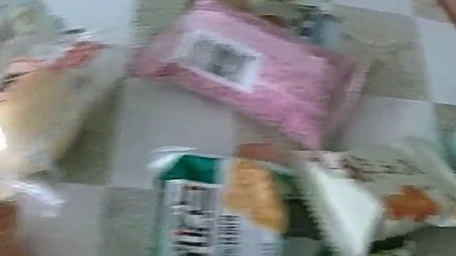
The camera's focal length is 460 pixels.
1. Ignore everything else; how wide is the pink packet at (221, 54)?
~4.8 cm.
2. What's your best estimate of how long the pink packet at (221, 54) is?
~10.6 cm.
